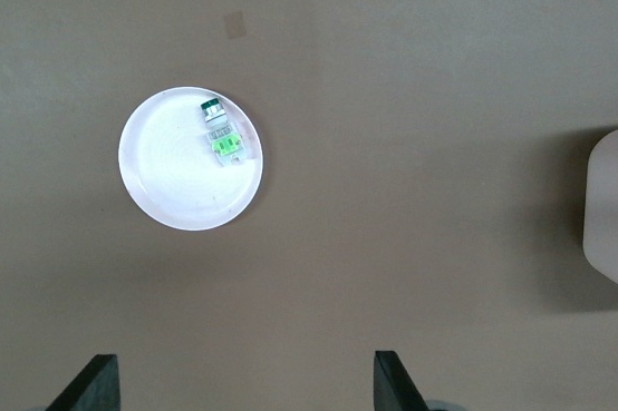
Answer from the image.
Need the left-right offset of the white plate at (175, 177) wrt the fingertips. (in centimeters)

Left 12.4 centimeters.

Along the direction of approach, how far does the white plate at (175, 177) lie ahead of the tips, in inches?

16.2 inches.

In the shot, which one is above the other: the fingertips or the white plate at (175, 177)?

The white plate at (175, 177).

